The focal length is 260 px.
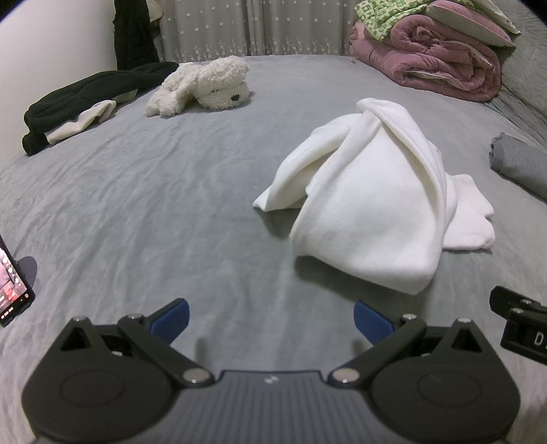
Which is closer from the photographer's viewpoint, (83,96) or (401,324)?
(401,324)

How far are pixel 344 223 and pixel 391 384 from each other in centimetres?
12.4

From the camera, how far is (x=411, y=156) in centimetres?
16.7

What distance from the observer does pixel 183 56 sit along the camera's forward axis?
5.828 feet

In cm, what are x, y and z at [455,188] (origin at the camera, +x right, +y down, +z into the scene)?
(21.4, -6.2, 23.8)

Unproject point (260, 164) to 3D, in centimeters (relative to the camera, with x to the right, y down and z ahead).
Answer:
(-1.4, -9.6, 31.0)

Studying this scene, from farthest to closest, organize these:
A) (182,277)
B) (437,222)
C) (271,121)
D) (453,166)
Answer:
(271,121)
(453,166)
(182,277)
(437,222)

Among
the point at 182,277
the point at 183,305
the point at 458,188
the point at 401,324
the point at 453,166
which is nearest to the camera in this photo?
the point at 401,324

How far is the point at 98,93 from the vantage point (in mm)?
567

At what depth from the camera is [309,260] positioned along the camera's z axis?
0.208m

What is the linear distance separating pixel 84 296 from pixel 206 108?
45.4 cm

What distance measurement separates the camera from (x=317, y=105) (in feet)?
1.528

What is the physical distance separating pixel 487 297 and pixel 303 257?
0.176 meters

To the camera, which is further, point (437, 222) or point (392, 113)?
point (392, 113)

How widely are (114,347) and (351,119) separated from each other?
0.239 m

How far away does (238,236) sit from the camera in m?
0.230

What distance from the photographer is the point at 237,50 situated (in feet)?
5.753

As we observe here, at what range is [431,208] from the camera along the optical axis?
15.3cm

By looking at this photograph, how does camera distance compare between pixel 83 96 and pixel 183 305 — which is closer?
pixel 183 305

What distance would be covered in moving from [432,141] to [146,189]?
45.9cm

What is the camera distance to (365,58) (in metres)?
0.863

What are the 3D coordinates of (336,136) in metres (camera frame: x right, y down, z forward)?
(0.053, -0.088, 0.196)

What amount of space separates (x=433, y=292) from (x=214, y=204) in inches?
8.83
